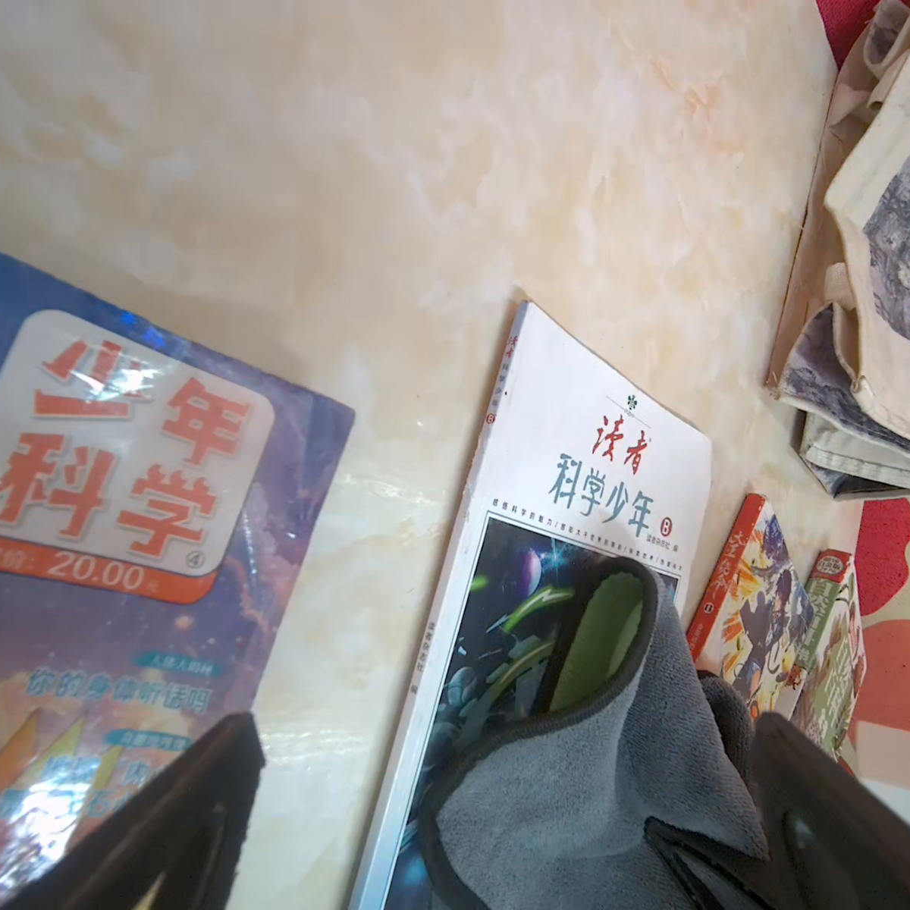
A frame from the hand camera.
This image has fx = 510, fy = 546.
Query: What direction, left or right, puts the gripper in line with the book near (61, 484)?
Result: Left.
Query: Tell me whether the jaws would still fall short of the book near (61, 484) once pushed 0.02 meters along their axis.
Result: Yes.
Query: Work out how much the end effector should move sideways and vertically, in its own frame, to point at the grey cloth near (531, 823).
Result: 0.01 meters to the right and 0.14 meters down.
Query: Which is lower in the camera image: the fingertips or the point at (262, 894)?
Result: The point at (262, 894).
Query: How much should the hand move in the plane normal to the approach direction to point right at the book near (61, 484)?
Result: 0.10 meters to the left and 0.03 meters up.
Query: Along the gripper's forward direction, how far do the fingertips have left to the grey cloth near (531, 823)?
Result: ~0.06 meters.
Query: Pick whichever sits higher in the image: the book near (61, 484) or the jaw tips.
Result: The book near (61, 484).
